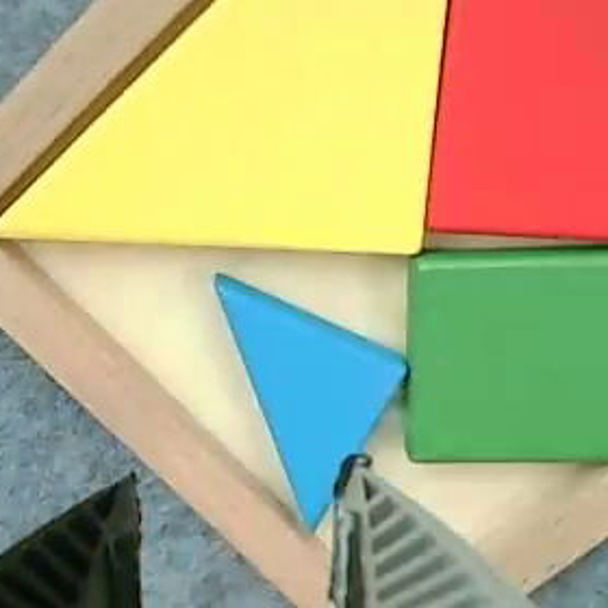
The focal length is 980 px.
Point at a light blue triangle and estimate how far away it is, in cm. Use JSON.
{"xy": [307, 376], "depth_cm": 16.1}
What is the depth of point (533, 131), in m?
0.14
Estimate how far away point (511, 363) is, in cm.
15.6
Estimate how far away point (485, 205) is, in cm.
14.8
